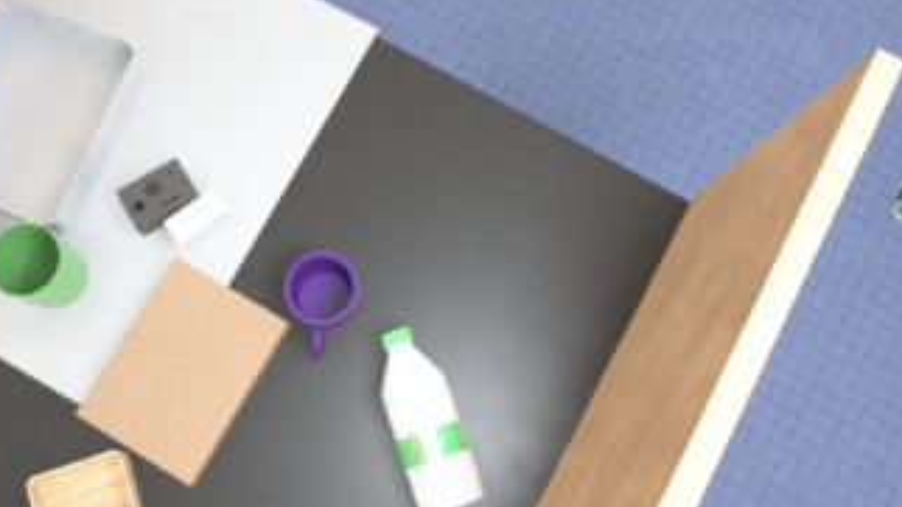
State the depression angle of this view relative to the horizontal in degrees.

Approximately 79 degrees.

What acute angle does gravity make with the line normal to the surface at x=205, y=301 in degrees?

Approximately 0 degrees.

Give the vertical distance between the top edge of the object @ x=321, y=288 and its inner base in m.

Approximately 0.072 m.

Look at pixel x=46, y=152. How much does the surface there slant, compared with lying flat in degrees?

Approximately 0 degrees.

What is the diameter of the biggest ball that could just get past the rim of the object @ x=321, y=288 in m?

Approximately 0.065 m.

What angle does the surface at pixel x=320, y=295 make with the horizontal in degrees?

Approximately 1 degree.

